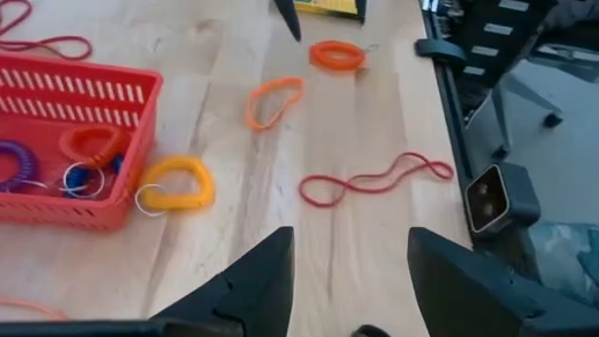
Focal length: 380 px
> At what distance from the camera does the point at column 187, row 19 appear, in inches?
The camera is 15.9 in from the point at column 187, row 19.
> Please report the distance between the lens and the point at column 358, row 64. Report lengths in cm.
Estimated at 39.2 cm.
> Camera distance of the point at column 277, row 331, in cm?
About 8.1 cm from the camera.
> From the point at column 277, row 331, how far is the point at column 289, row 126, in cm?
About 26.1 cm apart.
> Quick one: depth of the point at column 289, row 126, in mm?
Looks like 332 mm.
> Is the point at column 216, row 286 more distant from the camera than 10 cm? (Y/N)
N.
